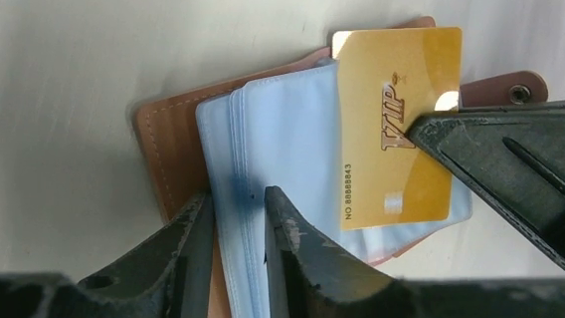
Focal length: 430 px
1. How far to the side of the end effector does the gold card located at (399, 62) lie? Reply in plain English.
Looks like 6.8 centimeters to the right.
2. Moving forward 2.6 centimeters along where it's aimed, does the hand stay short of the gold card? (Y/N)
Y.
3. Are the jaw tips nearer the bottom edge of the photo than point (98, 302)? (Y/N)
N.
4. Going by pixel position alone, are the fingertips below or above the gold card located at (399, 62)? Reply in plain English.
The fingertips appear below the gold card located at (399, 62) in the camera image.
